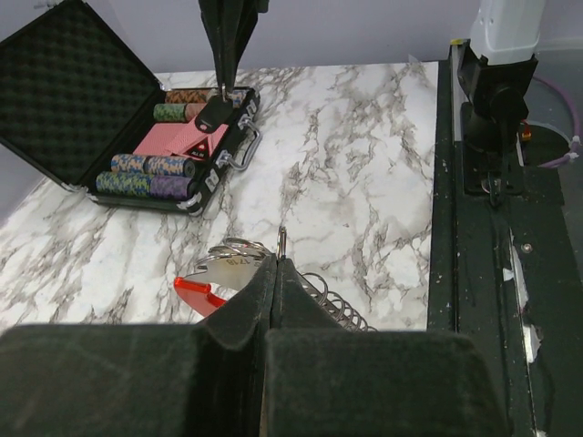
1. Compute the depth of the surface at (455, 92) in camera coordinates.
Depth: 0.615 m.
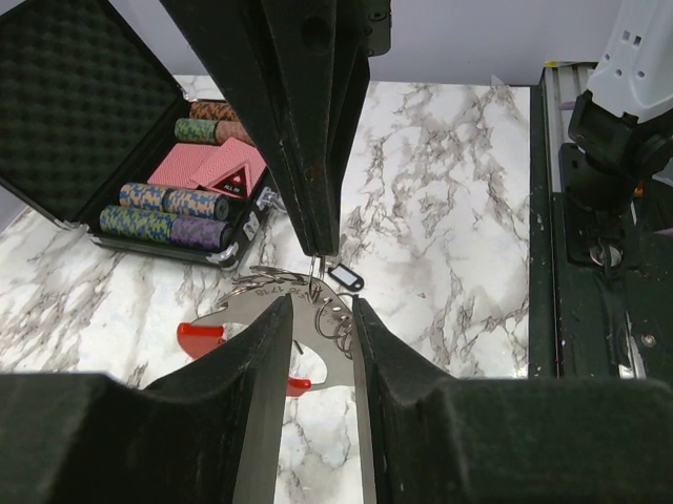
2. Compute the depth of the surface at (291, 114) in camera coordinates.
Depth: 0.121 m.
